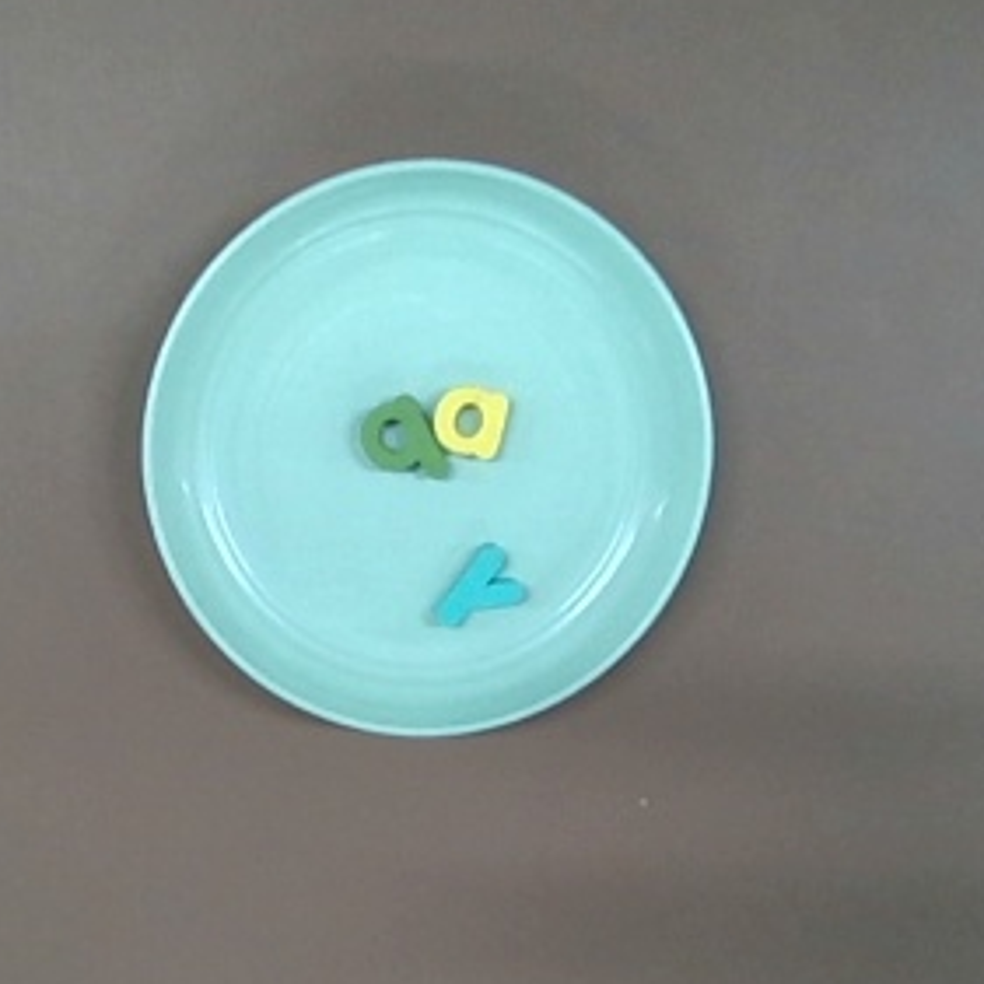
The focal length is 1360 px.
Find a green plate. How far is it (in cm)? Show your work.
Position in the image: (267, 541)
Endpoints: (427, 162), (427, 737)
Size in pixels = 737 - 162 = 575 px
Physical size: about 20.0 cm
Distance = focal length * physical size / size in pixels = 1360 * 20.0 / 575 = 47.3 cm
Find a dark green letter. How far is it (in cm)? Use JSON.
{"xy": [397, 432], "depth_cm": 48.5}
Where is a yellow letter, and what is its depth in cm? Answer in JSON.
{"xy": [477, 418], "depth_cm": 48.2}
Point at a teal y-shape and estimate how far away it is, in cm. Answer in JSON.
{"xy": [477, 586], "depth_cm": 49.4}
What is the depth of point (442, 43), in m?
0.465
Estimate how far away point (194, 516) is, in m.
0.484
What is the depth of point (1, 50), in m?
0.467
